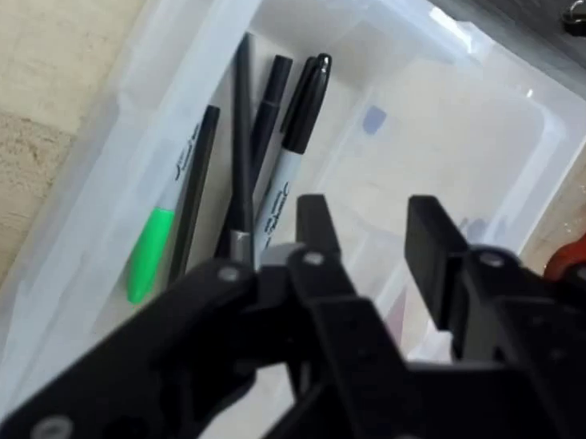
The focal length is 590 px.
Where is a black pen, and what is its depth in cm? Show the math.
Location: (306, 103)
Opposite edges: (254, 245), (324, 54)
Apparent size = √((324 − 254)² + (245 − 54)²) = 203 px
Real size ≈ 10.5 cm
Depth = focal length × real size / apparent size = 590 × 10.5 / 203 = 30.5 cm
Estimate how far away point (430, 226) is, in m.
0.155
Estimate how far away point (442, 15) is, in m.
0.250
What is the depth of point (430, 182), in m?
0.345
